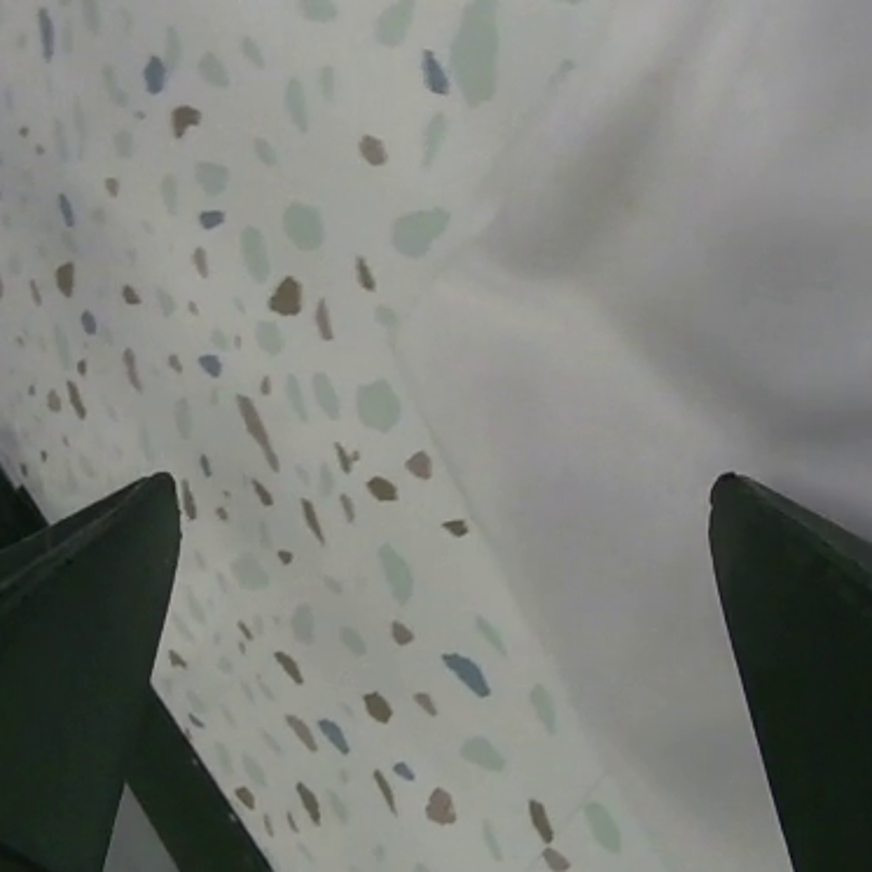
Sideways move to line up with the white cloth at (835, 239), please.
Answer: 0.067m right.
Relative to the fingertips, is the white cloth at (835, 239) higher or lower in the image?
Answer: Higher.
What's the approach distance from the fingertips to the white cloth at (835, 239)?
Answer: 0.037m.
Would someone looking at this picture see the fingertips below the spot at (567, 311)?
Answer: Yes.
